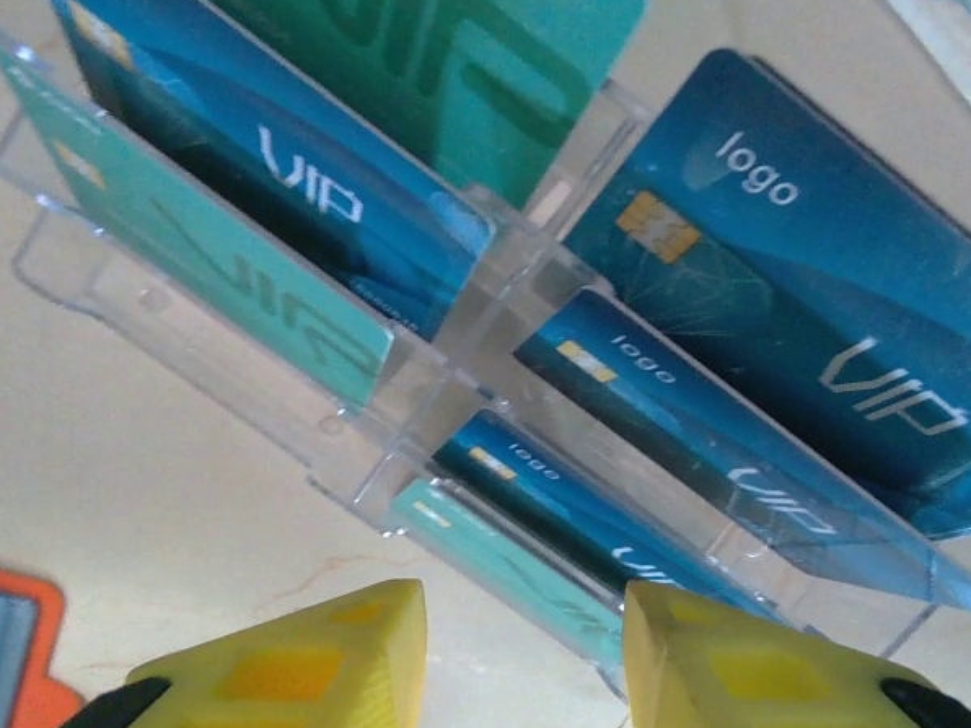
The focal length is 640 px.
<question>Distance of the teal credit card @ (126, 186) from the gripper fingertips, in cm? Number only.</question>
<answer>11.5</answer>
